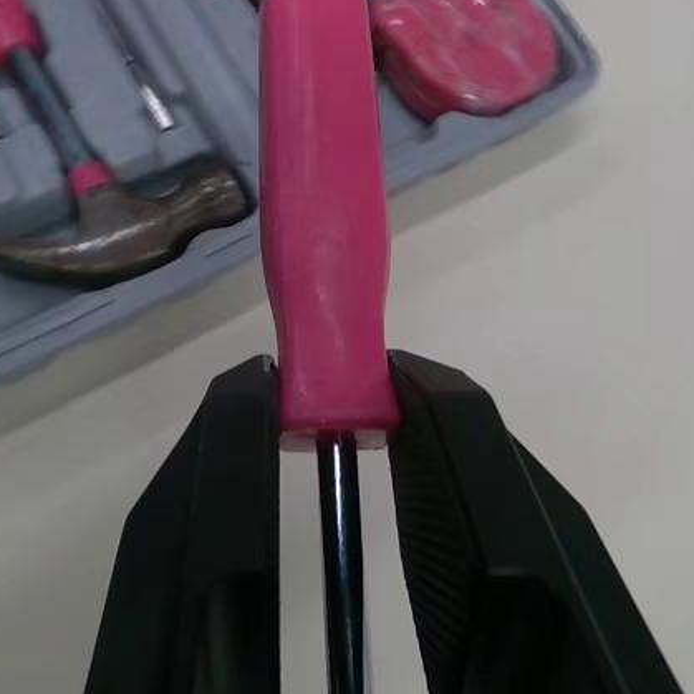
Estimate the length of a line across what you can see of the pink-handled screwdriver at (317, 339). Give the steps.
True span ≈ 1.5 cm
Edge pixels: (279, 341), (383, 336)
Apparent span = √((383 − 279)² + (341 − 336)²) = 104 px
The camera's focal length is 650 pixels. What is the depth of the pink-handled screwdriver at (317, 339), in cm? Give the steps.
Depth = focal length × true span / apparent span = 650 × 1.5 / 104 = 9.4 cm
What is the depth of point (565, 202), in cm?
21.7
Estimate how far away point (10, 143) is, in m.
0.17
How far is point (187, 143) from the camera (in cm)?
18.8
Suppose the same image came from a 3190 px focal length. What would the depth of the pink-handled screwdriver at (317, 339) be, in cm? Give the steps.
Depth = focal length × true span / apparent span = 3190 × 1.5 / 104 = 46.0 cm
